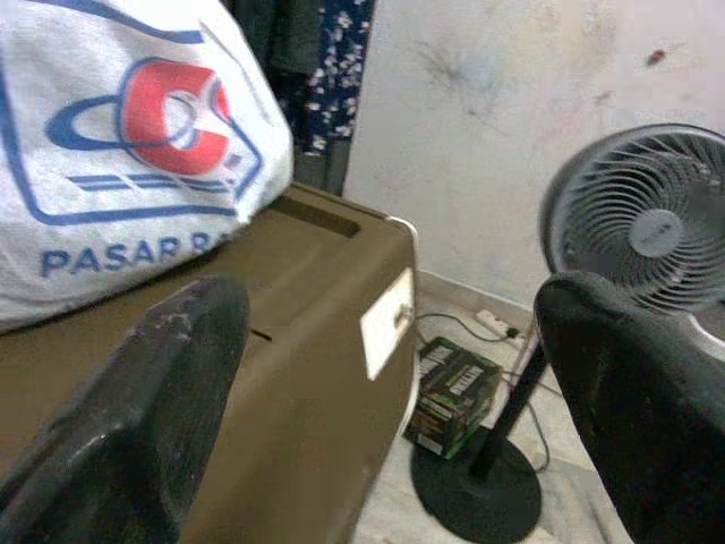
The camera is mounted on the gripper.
From where this photo was taken, how far away is the spot at (212, 244)?
From the viewpoint of this photo, the spot at (212, 244) is 29.4 cm away.
How much further from the camera does the spot at (588, 239) appear to be than the spot at (158, 458)?
The difference in camera distance, the spot at (588, 239) minus the spot at (158, 458), is 55.5 cm.
What's the range from the camera to the spot at (202, 397)?
From where the picture was taken, the spot at (202, 397) is about 7.6 cm away.
Say whether the spot at (175, 196) sits closer to the lens than the spot at (701, 224) does.
Yes.
Based on this photo, what's the distance between the spot at (158, 458) and the spot at (175, 196)?
From the spot at (158, 458) to the spot at (175, 196) it is 22.6 cm.
